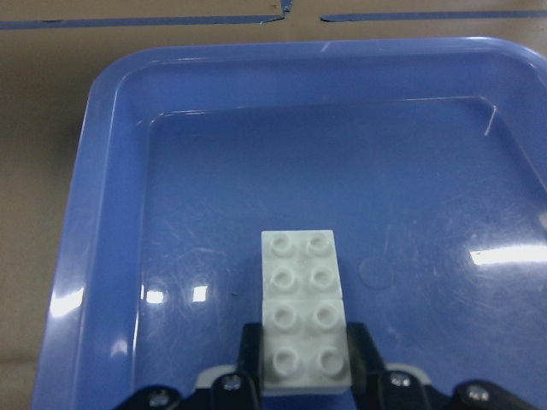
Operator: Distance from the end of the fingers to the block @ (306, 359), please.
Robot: About 0.7 in.
